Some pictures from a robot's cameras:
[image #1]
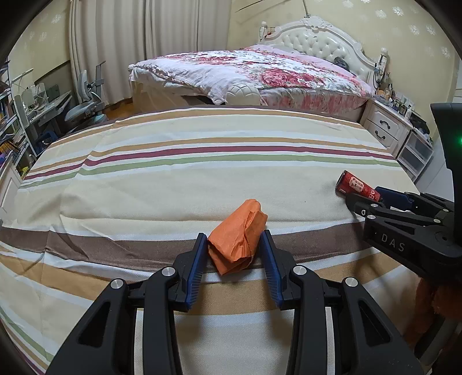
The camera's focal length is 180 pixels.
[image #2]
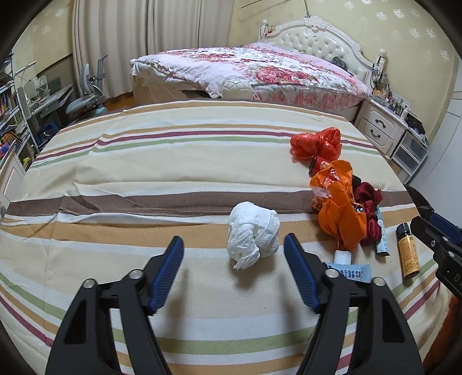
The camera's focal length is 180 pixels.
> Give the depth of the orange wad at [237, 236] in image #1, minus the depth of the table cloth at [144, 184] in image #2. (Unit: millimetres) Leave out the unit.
-66
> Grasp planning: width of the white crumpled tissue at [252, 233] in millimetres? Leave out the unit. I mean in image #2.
35
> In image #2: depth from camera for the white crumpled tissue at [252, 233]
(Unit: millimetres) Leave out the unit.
116
